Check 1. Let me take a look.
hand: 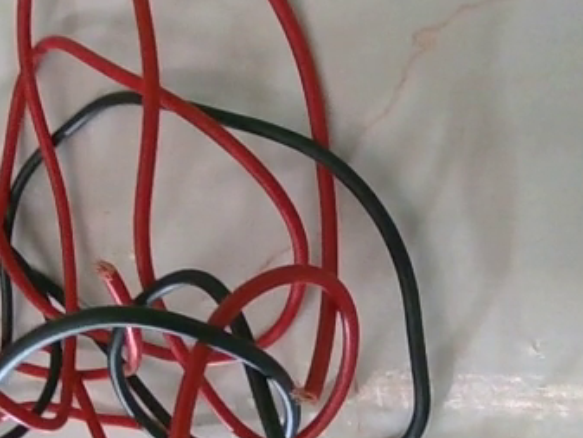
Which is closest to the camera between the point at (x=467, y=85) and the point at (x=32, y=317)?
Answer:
The point at (x=467, y=85).
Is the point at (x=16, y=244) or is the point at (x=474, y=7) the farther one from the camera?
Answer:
The point at (x=16, y=244).
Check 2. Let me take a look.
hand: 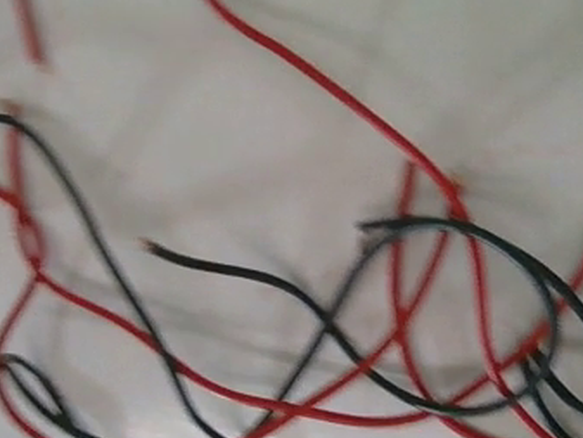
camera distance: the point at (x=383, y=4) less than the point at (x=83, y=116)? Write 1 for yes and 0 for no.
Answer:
1
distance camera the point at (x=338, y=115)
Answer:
20.9 centimetres.
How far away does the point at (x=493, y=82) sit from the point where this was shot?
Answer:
19.5 centimetres.
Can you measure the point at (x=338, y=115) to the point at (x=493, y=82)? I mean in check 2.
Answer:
4.6 centimetres.
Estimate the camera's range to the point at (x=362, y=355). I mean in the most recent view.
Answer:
21.4 centimetres.
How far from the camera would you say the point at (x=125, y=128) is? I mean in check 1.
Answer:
16.4 centimetres.
